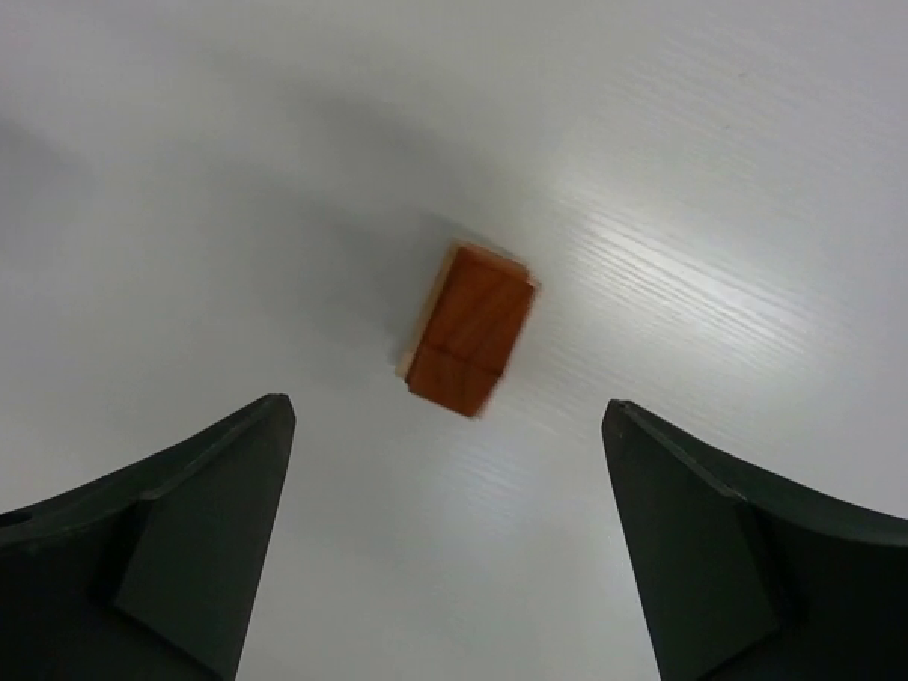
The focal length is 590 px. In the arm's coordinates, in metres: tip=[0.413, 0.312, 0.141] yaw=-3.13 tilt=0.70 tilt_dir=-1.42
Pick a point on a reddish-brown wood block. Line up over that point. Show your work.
Reddish-brown wood block: pixel (481, 297)
Going straight down, the gripper lands at: (468, 346)
Error right in the picture ~ 0.005 m
Error up in the picture ~ 0.019 m
Picture right, in the arm's axes = (cos(yaw), sin(yaw)) = (cos(-3.13), sin(-3.13)) = (-1.000, -0.012)
Picture up, in the arm's axes = (-sin(yaw), cos(yaw)) = (0.012, -1.000)
Move = error right * picture right + error up * picture up = 0.005 * (-1.000, -0.012) + 0.019 * (0.012, -1.000) = (-0.005, -0.019) m
New position = tip + move = (0.413, 0.312) + (-0.005, -0.019) = (0.408, 0.293) m
Length of the move = sqrt((-0.005)**2 + (-0.019)**2) = 0.01965 m
Lined up before moving (within 0.02 m)? 0.01965 < 0.02, so yes
